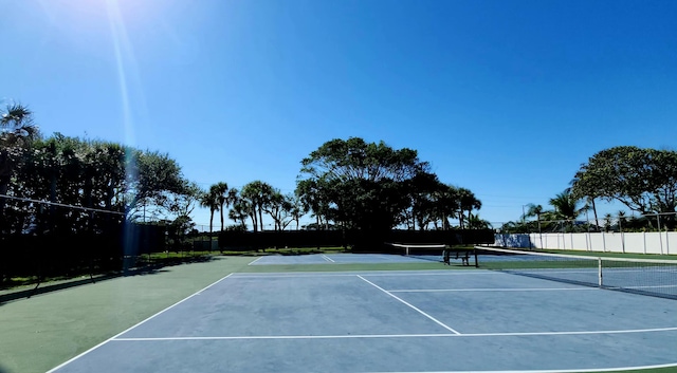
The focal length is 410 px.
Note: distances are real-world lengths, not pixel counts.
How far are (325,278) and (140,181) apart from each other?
69.6 ft

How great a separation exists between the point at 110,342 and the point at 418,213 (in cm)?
4214

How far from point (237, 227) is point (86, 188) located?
135ft

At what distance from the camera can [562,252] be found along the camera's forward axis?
34.4 metres

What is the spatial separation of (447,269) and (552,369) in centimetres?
1434

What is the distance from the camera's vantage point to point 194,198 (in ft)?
131

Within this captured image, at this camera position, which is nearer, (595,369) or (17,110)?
(595,369)

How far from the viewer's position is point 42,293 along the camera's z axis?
12766 mm

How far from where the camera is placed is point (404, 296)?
10.8 metres

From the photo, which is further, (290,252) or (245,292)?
(290,252)

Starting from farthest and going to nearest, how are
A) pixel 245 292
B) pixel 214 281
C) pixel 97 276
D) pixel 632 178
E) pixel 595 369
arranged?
pixel 632 178 → pixel 97 276 → pixel 214 281 → pixel 245 292 → pixel 595 369

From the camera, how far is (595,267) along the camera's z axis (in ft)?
64.1

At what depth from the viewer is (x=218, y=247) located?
144 ft

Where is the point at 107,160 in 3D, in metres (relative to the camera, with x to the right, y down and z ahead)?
(-15.46, -1.77, 27.23)

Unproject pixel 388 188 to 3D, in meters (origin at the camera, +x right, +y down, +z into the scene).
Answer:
(4.95, 0.21, 40.09)

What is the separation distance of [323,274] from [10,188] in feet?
64.0

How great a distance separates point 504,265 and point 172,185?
2484 centimetres

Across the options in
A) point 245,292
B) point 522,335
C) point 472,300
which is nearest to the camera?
point 522,335

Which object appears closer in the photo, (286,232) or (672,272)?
(672,272)

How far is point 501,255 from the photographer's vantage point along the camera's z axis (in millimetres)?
34781

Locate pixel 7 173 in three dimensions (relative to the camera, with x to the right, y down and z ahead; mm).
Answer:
(-14473, -556, 17828)

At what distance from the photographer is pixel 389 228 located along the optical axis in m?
42.1

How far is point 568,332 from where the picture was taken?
6.64 m
